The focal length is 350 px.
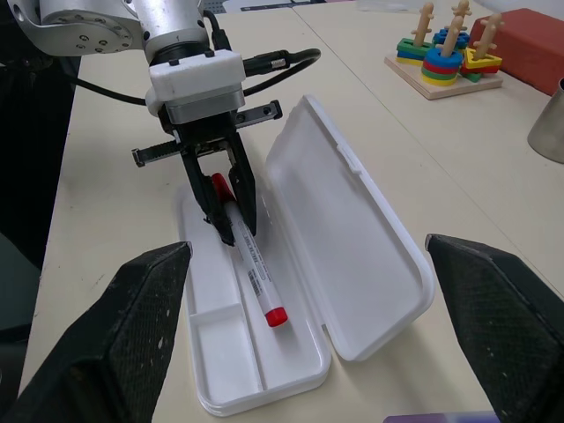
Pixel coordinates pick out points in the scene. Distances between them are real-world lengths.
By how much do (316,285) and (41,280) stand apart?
0.22m

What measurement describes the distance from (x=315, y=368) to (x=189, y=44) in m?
0.23

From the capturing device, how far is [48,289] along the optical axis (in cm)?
27.2

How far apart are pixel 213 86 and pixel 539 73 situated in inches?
21.70

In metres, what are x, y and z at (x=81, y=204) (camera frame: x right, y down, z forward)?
(-0.189, -0.006, 0.335)

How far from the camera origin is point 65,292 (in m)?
0.27

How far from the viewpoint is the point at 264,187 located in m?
0.35

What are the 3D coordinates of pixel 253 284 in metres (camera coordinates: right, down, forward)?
(-0.017, 0.054, 0.253)

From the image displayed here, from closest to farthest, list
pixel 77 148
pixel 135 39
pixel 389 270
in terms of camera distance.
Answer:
pixel 389 270, pixel 135 39, pixel 77 148

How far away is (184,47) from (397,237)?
7.26 inches

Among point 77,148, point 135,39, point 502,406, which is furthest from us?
point 77,148

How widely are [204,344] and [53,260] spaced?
0.505ft

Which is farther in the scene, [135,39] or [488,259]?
[135,39]

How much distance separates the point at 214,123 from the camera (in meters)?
0.24

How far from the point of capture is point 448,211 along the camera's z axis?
1.125 feet

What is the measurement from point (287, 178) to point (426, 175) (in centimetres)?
16.5

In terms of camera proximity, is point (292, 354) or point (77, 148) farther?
point (77, 148)

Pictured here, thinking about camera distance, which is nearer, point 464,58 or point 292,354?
point 292,354

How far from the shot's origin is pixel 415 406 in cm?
22.1

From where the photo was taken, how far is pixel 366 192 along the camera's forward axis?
0.712ft

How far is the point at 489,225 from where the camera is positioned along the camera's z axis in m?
0.33

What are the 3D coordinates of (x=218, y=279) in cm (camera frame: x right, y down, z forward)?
(-4.5, 5.5, 27.5)

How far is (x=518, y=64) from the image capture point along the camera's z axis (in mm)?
534
